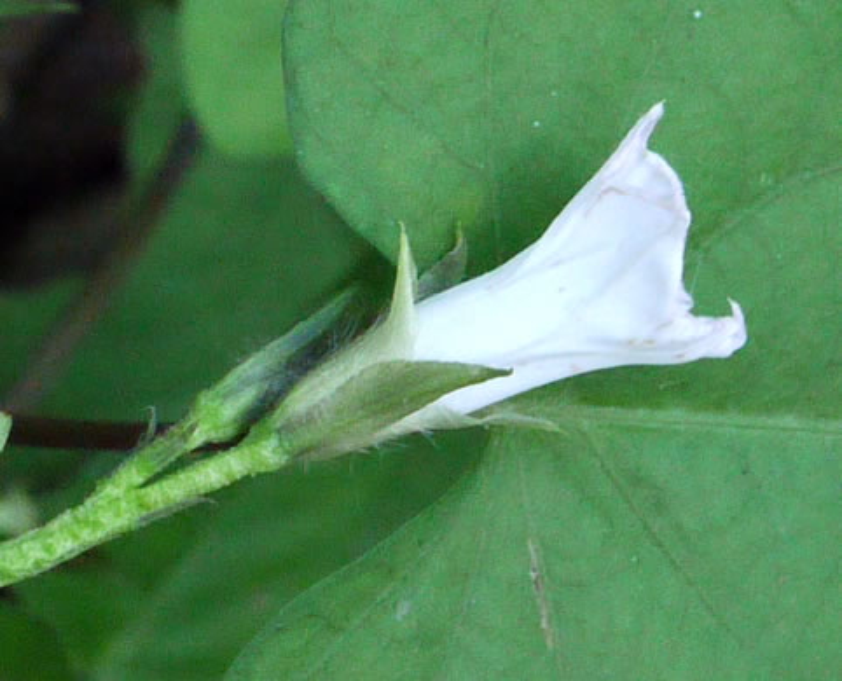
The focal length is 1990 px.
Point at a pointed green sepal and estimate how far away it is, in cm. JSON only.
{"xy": [374, 405], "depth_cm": 9.1}
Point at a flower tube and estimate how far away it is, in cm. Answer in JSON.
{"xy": [582, 288], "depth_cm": 9.0}
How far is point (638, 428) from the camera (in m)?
0.103
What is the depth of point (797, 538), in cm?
10.3
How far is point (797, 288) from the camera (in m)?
0.102
